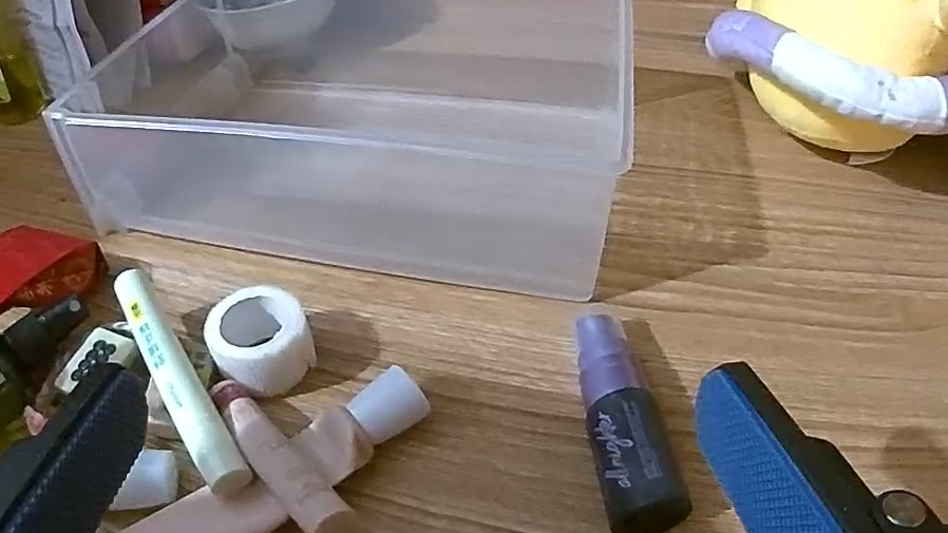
In the camera's frame, moving the dark dropper bottle @ x=644, y=494 to where the red packet @ x=29, y=266 is takes 247 mm left, 52 mm up and 97 mm forward.
The position of the red packet @ x=29, y=266, relative to the small white tape roll @ x=258, y=337 in the camera's left/right, up/down and forward/back directions, is 120 mm left, 21 mm up and 23 mm forward.
